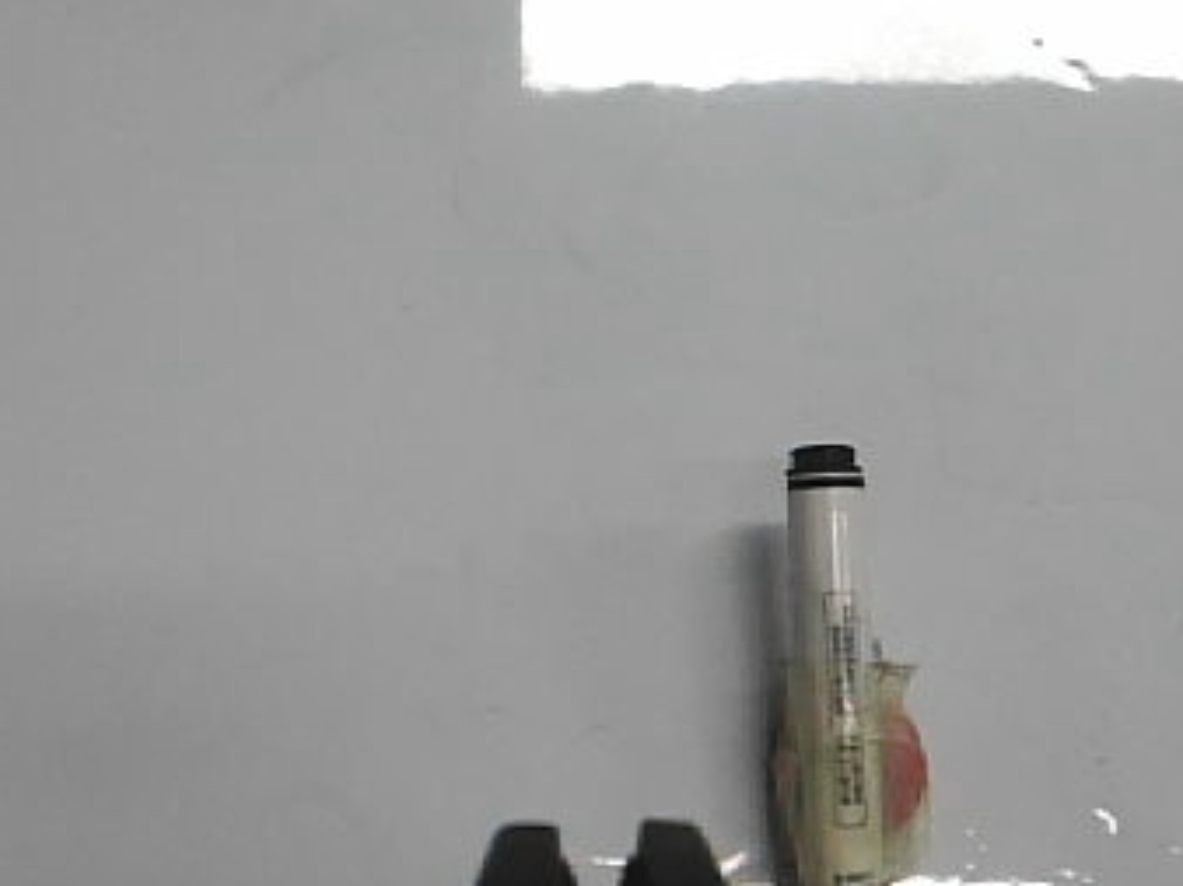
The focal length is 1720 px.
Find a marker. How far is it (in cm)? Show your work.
Location: (827, 670)
Opposite edges: (797, 759), (881, 756)
Apparent span = √((881 − 797)² + (759 − 756)²) = 84 px
Physical span ≈ 1.6 cm
Distance from the camera = focal length × physical span / apparent span = 1720 × 1.6 / 84 = 32.8 cm
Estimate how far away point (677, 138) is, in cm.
37.0
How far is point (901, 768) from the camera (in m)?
0.34
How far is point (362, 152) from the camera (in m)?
0.36
